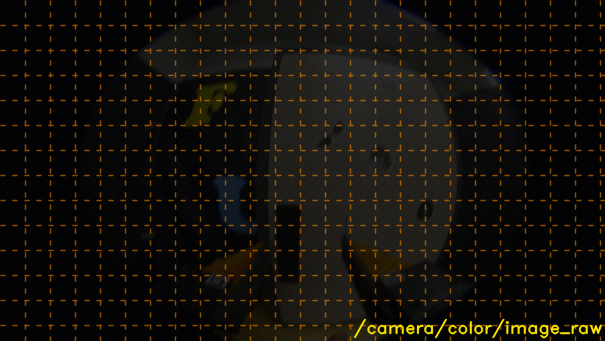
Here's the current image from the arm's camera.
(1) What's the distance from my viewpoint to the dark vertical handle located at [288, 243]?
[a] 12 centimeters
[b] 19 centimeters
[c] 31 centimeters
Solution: [b] 19 centimeters
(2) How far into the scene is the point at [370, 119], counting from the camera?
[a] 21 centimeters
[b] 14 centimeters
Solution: [a] 21 centimeters
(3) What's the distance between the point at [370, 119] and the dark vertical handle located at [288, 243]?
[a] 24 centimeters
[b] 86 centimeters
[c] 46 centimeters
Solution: [a] 24 centimeters
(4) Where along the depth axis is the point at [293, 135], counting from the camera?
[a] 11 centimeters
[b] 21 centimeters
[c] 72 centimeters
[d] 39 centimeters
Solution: [b] 21 centimeters
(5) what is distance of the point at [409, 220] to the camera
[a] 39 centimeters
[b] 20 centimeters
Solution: [b] 20 centimeters
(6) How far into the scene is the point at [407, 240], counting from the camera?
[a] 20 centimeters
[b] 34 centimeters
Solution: [a] 20 centimeters
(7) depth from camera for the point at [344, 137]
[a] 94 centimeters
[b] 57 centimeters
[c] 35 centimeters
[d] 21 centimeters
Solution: [d] 21 centimeters
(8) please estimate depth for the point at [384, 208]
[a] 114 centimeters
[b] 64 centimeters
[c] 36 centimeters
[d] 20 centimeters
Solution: [d] 20 centimeters
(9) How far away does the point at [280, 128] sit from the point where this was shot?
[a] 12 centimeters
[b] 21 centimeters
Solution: [b] 21 centimeters
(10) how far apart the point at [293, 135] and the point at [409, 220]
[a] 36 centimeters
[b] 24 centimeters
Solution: [b] 24 centimeters
